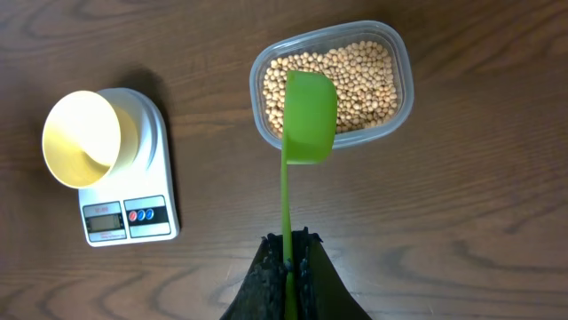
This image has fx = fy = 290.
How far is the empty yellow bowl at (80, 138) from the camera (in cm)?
35.6
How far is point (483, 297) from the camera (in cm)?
30.9
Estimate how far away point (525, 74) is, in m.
0.31
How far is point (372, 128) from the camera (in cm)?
28.1
